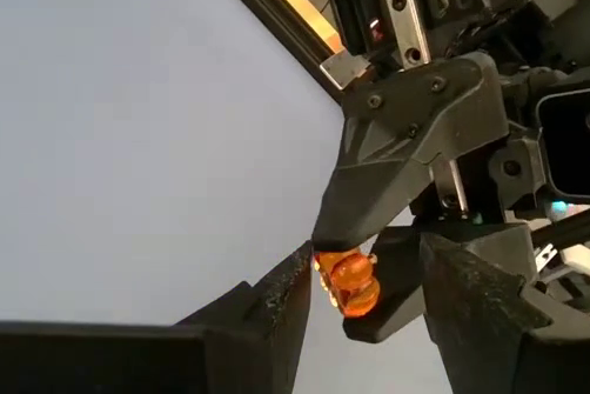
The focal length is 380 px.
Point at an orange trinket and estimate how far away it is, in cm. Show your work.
Position in the image: (347, 279)
Endpoints: (344, 252), (352, 317)
Apparent span = √((352 − 344)² + (317 − 252)²) = 65 px
True span ≈ 1.8 cm
Depth = focal length × true span ÷ apparent span = 380 × 1.8 ÷ 65 = 10.5 cm
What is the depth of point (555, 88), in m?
0.15
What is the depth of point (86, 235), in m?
0.28
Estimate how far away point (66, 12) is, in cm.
36.5
